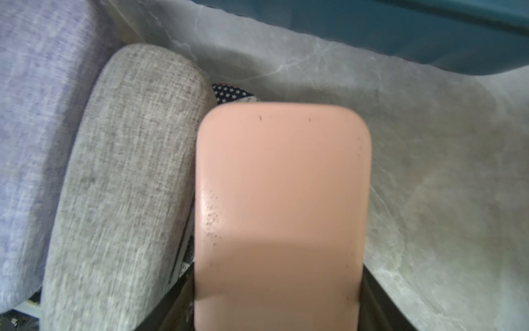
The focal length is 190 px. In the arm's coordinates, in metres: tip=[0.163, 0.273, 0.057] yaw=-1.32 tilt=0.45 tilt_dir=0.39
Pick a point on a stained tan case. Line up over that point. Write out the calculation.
Stained tan case: at (283, 157)
Where the gripper would land: (268, 233)
Error right in the picture ≈ 0.009 m
Error up in the picture ≈ 0.054 m
Picture right, in the arm's axes = (cos(yaw), sin(yaw)) = (cos(-1.32), sin(-1.32)) = (0.248, -0.969)
Picture up, in the arm's axes = (-sin(yaw), cos(yaw)) = (0.969, 0.248)
Move = error right * picture right + error up * picture up = 0.009 * (0.248, -0.969) + 0.054 * (0.969, 0.248) = (0.055, 0.005) m
Target = tip + move = (0.163, 0.273) + (0.055, 0.005) = (0.218, 0.278) m
Distance to move = sqrt(0.055^2 + 0.005^2) = 0.055 m
Lined up already (within 0.02 m)? 0.055 >= 0.02, so no
